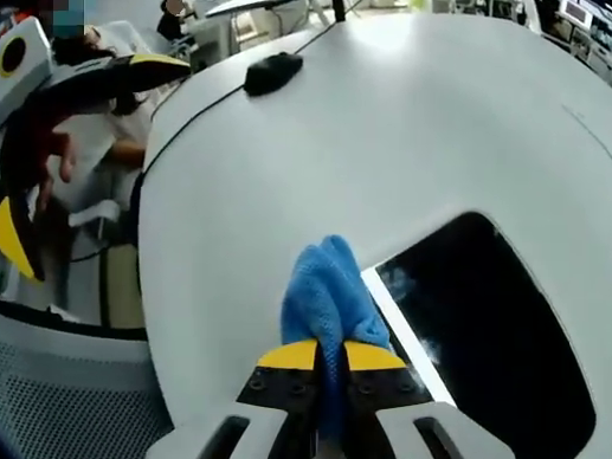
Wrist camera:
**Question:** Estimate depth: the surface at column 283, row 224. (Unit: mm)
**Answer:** 180 millimeters

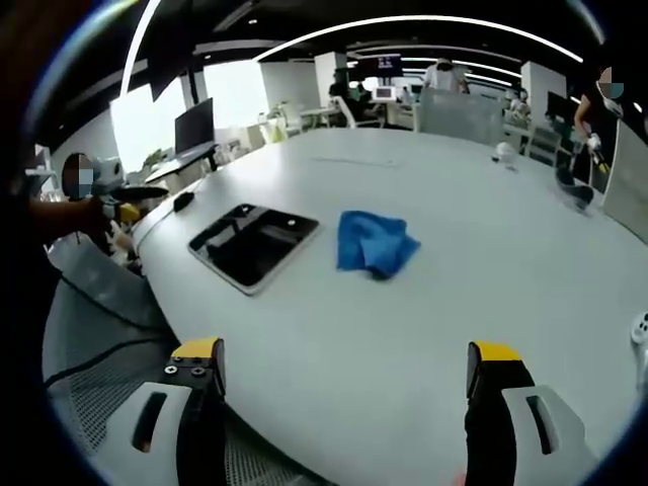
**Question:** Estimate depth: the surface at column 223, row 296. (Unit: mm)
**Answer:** 245 millimeters

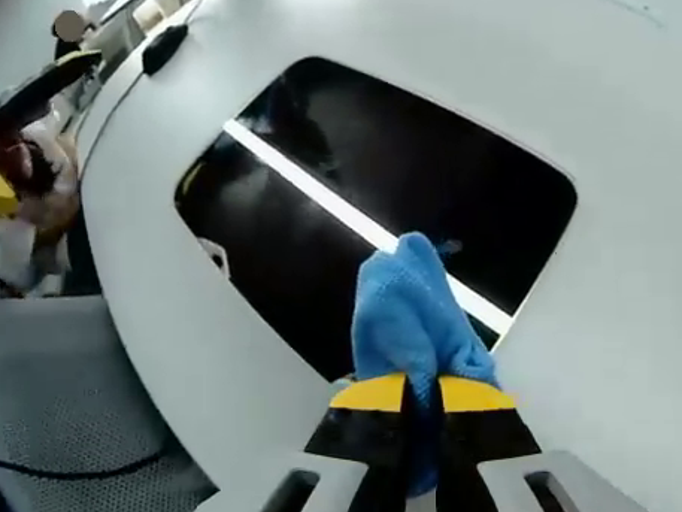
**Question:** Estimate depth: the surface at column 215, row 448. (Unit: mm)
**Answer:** 154 millimeters

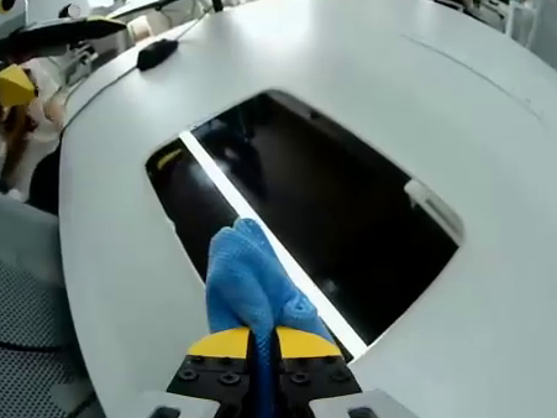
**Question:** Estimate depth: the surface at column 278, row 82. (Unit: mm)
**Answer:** 273 millimeters

